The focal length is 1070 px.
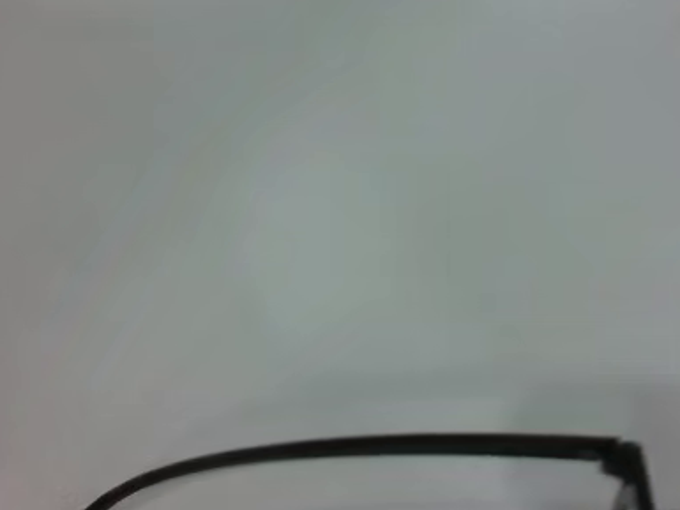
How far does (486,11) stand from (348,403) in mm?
153

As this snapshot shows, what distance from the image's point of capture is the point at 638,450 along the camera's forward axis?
0.977 feet

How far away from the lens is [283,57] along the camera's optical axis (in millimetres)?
368

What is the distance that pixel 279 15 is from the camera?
0.377 metres

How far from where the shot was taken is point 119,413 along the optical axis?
30.9 cm

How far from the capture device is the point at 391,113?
1.163 feet

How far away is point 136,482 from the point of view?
0.979 feet

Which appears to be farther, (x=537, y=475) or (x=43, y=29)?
(x=43, y=29)

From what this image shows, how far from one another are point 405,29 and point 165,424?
16.0 centimetres

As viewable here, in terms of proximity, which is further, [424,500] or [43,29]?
[43,29]

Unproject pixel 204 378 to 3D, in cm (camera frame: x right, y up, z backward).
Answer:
(-3.9, -3.6, -31.3)

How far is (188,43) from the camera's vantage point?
1.222ft

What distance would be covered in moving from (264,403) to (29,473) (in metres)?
0.067

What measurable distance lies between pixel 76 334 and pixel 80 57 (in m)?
0.104

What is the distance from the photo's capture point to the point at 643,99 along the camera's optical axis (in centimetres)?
35.4

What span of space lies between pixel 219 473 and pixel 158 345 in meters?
0.044

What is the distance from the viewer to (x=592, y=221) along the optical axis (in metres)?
0.332

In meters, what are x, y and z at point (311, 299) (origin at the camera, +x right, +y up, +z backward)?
(-0.009, -0.013, -0.323)

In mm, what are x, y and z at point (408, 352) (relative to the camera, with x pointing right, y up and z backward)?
(20, -29, -314)

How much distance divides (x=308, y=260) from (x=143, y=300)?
0.166 feet
